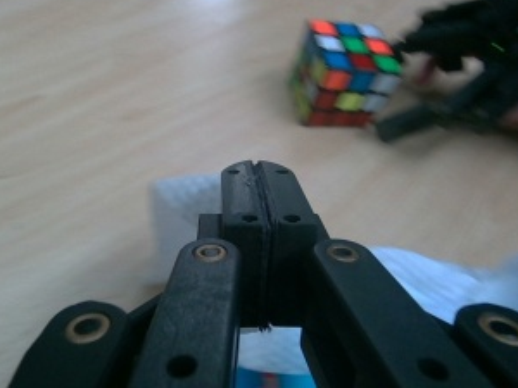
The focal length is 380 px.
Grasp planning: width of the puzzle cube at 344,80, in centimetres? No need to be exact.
roughly 8 cm

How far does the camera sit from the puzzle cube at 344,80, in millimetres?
roughly 256 mm

